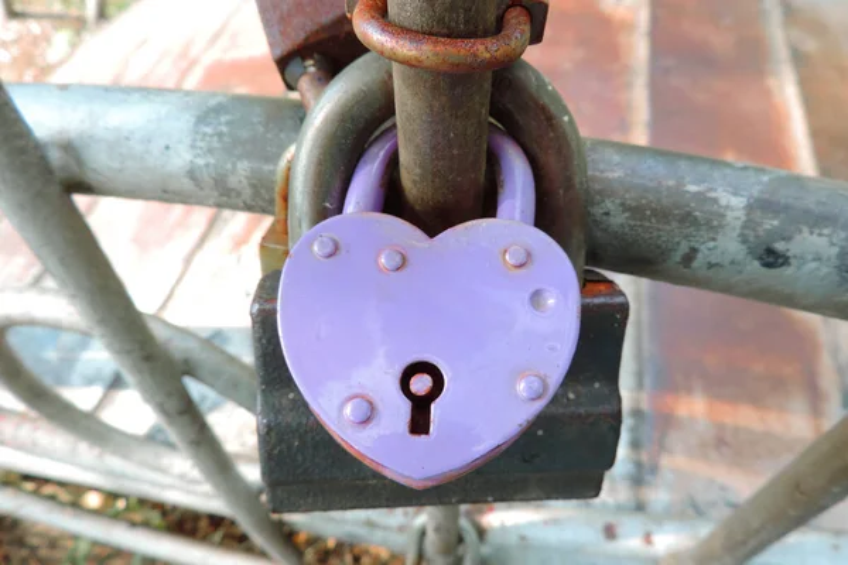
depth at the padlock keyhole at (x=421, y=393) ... 0.168 metres
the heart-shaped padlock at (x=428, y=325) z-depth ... 0.170 metres
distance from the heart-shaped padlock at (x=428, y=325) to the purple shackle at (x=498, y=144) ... 0.037 metres
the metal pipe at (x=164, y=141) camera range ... 0.203 metres
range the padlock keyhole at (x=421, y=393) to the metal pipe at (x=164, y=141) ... 0.076 metres
